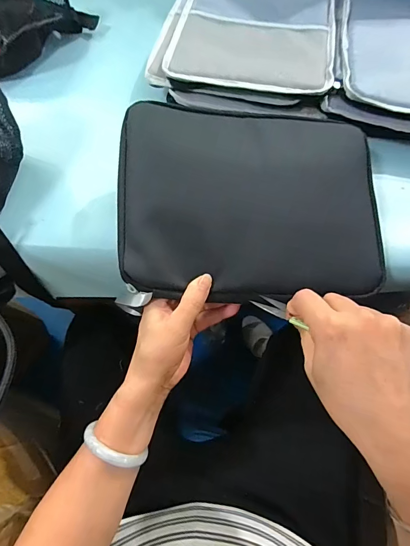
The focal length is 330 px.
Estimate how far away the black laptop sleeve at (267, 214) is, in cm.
35.5
